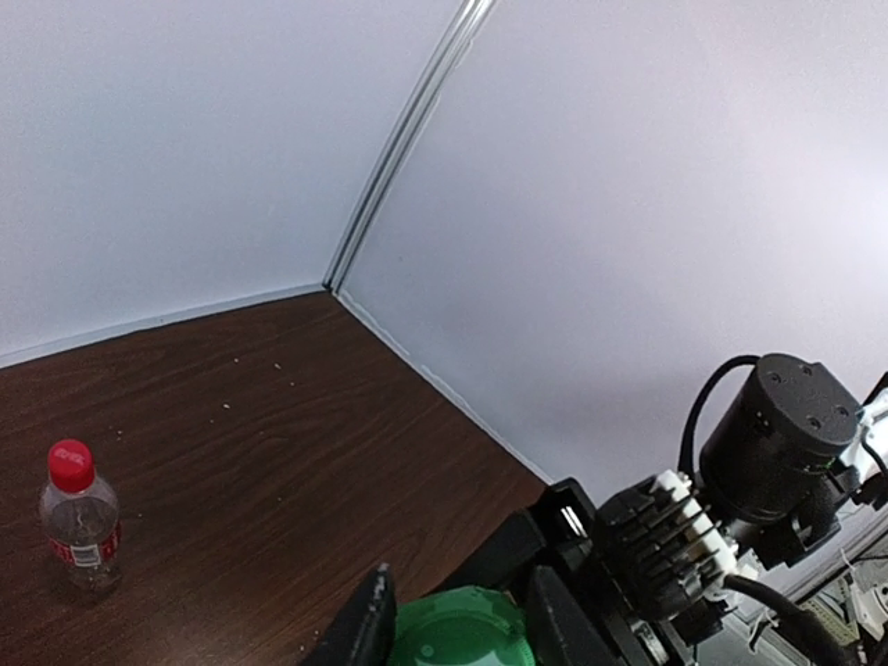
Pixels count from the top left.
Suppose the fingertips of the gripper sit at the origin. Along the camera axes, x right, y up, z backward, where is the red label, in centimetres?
(-25.1, -9.0, -13.7)
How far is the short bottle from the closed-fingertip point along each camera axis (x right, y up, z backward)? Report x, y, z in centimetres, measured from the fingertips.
(-24.1, -4.6, -12.4)
